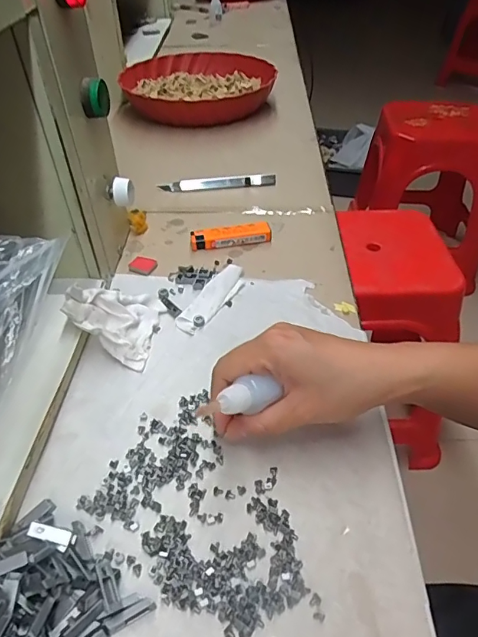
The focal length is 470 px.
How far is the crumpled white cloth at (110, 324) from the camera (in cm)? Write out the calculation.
Edge pixels: (65, 295), (159, 328)
Actual span: about 7.8 cm
Span in pixels = sqrt((159 - 65)^2 + (328 - 295)^2) = 100 px
Distance = focal length * actual span / span in pixels = 470 * 7.8 / 100 = 36.7 cm
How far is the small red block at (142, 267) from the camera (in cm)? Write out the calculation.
Edge pixels: (129, 262), (155, 268)
Actual span: about 2.6 cm
Span in pixels = sqrt((155 - 129)^2 + (268 - 262)^2) = 27 px
Distance = focal length * actual span / span in pixels = 470 * 2.6 / 27 = 45.3 cm
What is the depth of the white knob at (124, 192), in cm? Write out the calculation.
Edge pixels: (123, 177), (123, 207)
Actual span: about 2.7 cm
Span in pixels = 207 - 177 = 30 px
Distance = focal length * actual span / span in pixels = 470 * 2.7 / 30 = 42.3 cm
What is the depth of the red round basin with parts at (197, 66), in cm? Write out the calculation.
Edge pixels: (117, 81), (275, 81)
Actual span: about 25.3 cm
Span in pixels = 275 - 117 = 158 px
Distance = focal length * actual span / span in pixels = 470 * 25.3 / 158 = 75.3 cm
